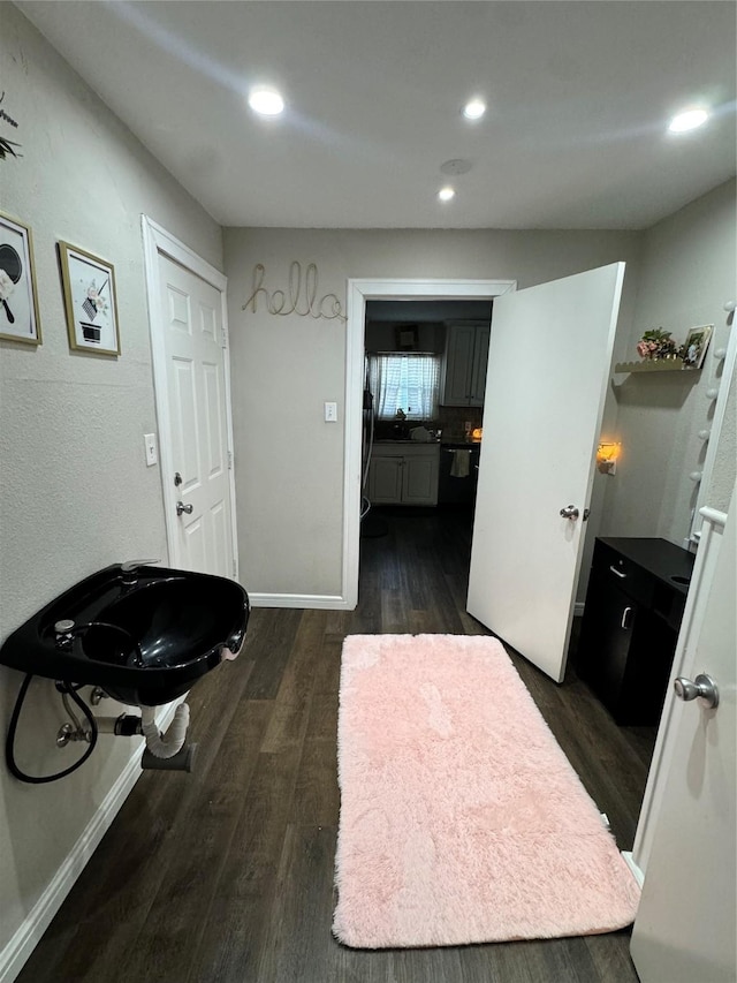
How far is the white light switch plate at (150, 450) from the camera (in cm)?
159.3
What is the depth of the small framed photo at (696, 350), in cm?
188.4
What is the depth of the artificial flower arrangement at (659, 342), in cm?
204.3
